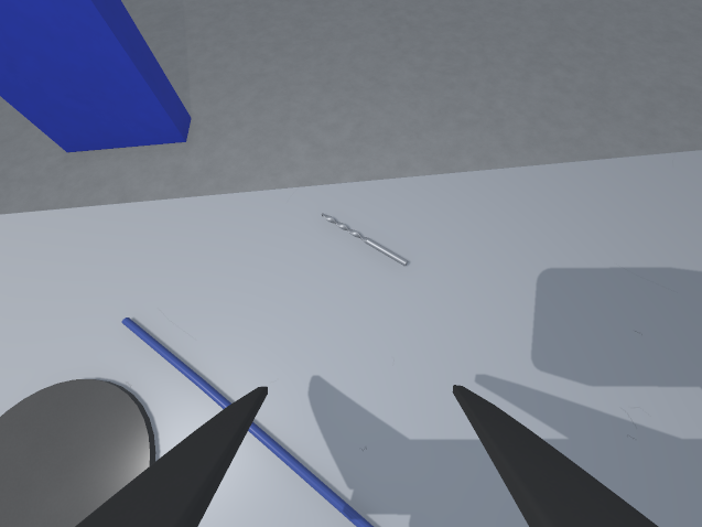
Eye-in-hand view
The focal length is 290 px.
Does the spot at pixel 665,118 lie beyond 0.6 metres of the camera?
yes
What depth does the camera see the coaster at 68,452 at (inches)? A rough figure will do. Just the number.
5
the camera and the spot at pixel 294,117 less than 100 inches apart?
yes
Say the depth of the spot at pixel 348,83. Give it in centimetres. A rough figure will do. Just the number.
134
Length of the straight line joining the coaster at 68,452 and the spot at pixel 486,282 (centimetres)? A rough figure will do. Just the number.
22
